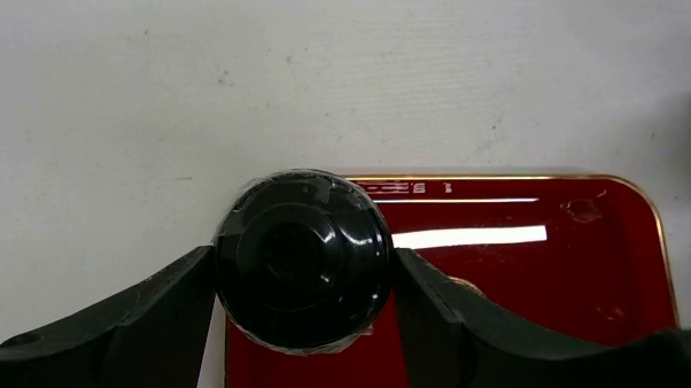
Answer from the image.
**Question:** How far is it from the fingertips to the red tray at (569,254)? Use mm.
**Answer:** Approximately 189 mm.

